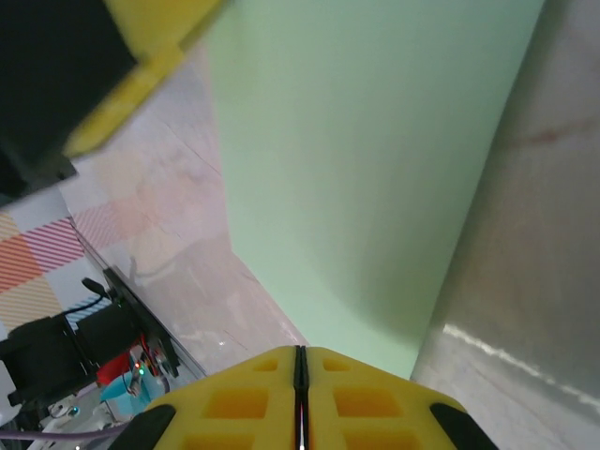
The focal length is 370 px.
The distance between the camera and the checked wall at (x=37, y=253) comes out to 0.648 m.
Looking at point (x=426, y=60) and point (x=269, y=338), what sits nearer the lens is point (x=426, y=60).
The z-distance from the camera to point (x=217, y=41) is 0.115 m.
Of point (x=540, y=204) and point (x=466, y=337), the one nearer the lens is point (x=540, y=204).
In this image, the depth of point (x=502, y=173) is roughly 0.067 m.
